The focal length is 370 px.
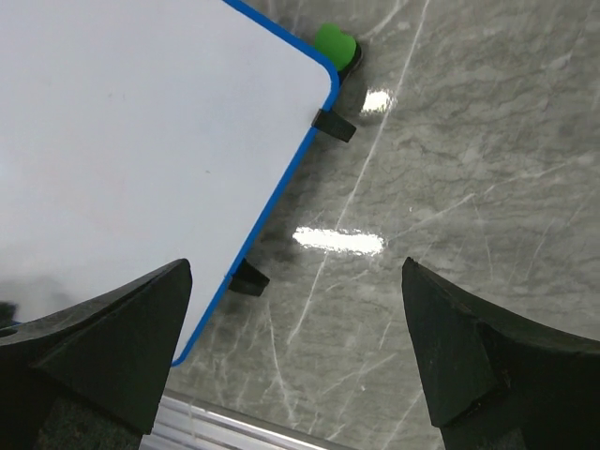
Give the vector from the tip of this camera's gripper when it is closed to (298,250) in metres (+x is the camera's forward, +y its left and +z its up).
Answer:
(0.194, 0.003, -0.007)

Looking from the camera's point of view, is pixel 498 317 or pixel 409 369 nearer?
pixel 498 317

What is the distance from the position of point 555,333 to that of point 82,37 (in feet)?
0.903

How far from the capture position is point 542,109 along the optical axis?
0.811 feet

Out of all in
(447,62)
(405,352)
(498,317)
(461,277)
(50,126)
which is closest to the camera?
(498,317)

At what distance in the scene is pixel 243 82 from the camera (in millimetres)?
242

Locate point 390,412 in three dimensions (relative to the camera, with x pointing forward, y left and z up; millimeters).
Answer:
(345, -78, -178)

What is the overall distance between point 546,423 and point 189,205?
0.831 feet

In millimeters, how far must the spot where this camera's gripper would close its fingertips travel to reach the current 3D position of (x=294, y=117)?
141

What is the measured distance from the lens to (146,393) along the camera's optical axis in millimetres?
110

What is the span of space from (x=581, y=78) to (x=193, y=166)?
26.6 centimetres

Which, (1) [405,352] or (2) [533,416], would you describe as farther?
(1) [405,352]

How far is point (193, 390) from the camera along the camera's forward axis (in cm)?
44.5

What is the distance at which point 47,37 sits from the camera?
8.68 inches

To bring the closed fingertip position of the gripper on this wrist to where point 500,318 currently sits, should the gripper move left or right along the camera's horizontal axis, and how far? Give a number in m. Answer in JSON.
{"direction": "right", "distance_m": 0.051}

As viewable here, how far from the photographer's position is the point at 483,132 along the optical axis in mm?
264

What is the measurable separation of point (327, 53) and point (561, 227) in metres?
0.209

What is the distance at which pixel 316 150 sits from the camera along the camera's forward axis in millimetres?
316

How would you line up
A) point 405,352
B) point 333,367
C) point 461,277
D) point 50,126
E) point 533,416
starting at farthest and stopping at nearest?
point 333,367
point 405,352
point 461,277
point 50,126
point 533,416

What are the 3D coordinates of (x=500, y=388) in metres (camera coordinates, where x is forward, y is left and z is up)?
(0.072, -0.038, -0.033)

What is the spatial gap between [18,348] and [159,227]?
0.744 ft

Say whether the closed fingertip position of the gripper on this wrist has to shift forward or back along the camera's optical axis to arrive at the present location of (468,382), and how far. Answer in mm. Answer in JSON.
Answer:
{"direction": "back", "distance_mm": 62}

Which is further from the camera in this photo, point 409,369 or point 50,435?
point 409,369

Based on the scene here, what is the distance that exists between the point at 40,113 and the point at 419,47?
0.868 feet

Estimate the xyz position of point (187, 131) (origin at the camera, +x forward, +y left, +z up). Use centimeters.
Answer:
(25.3, 8.2, 6.3)

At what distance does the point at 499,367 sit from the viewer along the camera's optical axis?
0.239ft

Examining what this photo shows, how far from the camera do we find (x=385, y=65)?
27.9 cm
